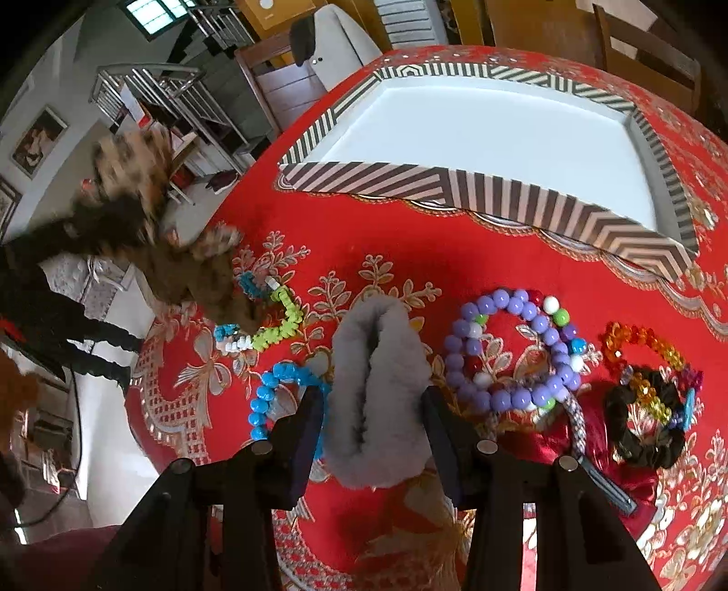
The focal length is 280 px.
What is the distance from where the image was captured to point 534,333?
13.1cm

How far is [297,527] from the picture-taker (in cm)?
13.2

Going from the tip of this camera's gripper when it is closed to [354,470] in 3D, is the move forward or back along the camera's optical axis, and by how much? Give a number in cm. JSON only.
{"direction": "back", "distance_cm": 3.4}

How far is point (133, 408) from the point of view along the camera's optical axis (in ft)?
0.729

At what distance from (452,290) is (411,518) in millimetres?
129

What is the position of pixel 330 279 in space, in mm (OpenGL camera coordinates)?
(-25, 29, -188)

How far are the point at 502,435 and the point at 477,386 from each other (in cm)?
2.8

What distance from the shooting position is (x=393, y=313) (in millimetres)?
118

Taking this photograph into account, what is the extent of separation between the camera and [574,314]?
0.416 feet

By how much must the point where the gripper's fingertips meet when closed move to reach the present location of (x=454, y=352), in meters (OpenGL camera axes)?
(0.042, 0.022, -0.004)

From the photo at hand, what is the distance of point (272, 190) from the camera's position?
26.0 centimetres

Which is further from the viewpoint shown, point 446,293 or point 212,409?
point 212,409

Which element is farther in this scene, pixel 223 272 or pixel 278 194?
pixel 278 194

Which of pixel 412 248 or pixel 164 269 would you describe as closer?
pixel 164 269

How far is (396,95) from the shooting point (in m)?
0.266

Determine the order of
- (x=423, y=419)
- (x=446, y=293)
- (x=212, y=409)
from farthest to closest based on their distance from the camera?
(x=212, y=409)
(x=446, y=293)
(x=423, y=419)

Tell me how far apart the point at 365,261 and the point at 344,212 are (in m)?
0.056

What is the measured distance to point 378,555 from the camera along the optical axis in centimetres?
11.3

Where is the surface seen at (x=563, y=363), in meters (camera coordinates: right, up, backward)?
(0.091, -0.019, -0.105)

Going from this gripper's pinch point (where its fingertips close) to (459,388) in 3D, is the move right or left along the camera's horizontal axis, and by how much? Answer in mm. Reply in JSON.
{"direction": "right", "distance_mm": 42}

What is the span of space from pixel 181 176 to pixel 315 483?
3248 mm

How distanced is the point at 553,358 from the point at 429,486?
3.49 inches

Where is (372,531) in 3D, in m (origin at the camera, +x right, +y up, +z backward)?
(0.003, -0.112, -0.120)

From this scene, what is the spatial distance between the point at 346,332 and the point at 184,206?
2902mm

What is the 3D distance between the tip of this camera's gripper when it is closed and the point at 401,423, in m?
0.033

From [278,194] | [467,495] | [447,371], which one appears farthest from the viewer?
[278,194]

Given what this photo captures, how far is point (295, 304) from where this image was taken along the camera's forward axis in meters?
0.185
